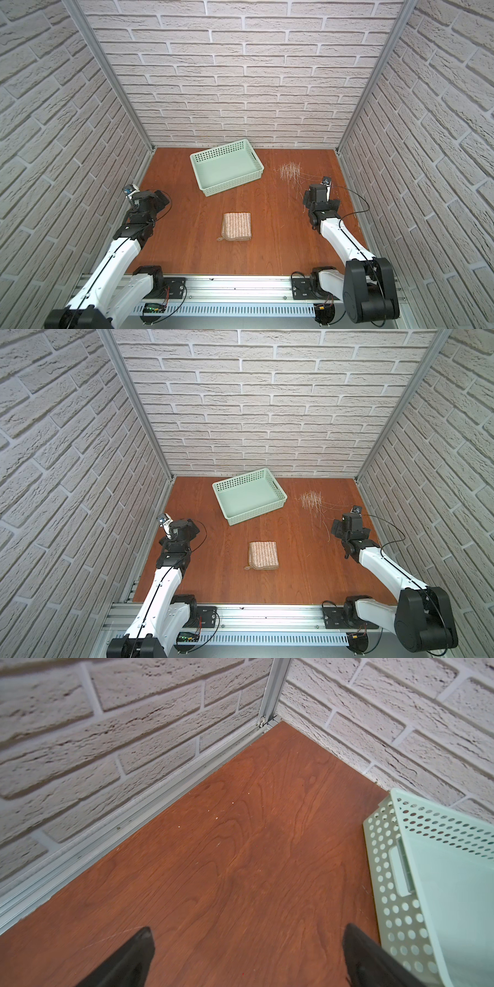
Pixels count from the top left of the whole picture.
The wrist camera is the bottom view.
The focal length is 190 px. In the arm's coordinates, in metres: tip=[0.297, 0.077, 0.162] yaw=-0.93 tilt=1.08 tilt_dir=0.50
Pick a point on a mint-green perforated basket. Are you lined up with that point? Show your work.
Mint-green perforated basket: at (397, 883)
Going straight down, the gripper lands at: (216, 946)
Error right in the picture ≈ 0.224 m
Error up in the picture ≈ 0.064 m
Picture right, in the arm's axes = (cos(yaw), sin(yaw)) = (cos(-0.93), sin(-0.93)) = (0.598, -0.802)
Picture up, in the arm's axes = (-sin(yaw), cos(yaw)) = (0.802, 0.598)
Move = error right × picture right + error up × picture up = 0.224 × (0.598, -0.802) + 0.064 × (0.802, 0.598) = (0.185, -0.141) m
Goal = tip + move = (0.297, 0.077) + (0.185, -0.141) = (0.482, -0.064) m
Distance to move = √(0.185² + (-0.141)²) = 0.233 m
Lined up (within 0.02 m)? 0.233 ≥ 0.02, so no
